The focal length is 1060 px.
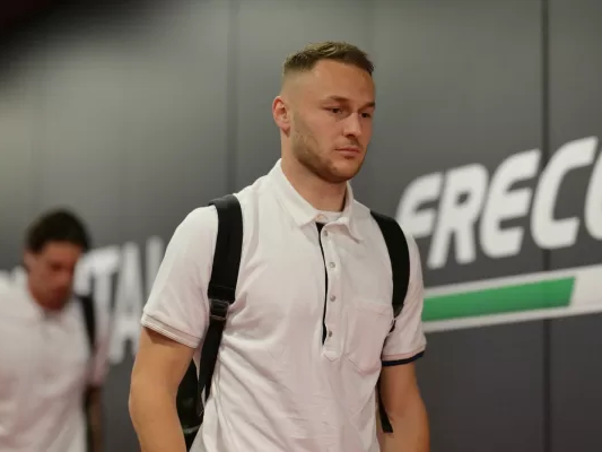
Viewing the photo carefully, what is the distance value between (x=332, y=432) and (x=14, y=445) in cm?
207

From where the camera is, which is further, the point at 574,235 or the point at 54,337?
the point at 54,337

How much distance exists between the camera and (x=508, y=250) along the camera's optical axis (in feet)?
11.3

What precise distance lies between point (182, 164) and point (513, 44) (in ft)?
6.82

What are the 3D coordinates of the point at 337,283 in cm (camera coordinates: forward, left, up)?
(225, -8, -12)

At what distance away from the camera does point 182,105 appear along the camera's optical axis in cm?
518

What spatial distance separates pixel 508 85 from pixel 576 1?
1.15ft

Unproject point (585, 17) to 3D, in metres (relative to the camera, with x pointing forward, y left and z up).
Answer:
(3.30, -0.88, 0.65)

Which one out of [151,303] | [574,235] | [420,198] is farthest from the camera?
[420,198]

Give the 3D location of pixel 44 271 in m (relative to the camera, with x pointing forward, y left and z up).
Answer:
(4.11, 0.99, -0.18)

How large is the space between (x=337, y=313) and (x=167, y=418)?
41 centimetres

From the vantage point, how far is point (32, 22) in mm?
6300

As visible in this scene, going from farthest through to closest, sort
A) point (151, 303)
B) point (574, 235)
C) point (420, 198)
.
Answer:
point (420, 198) > point (574, 235) > point (151, 303)

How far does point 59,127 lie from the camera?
6049 millimetres

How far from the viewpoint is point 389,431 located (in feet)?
8.03

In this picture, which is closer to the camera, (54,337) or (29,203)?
(54,337)

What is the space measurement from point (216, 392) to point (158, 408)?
142 millimetres

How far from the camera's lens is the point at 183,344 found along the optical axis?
2193 mm

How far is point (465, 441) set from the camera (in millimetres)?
3561

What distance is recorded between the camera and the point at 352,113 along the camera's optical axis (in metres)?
2.33

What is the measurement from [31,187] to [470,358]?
353 cm

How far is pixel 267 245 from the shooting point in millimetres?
2253
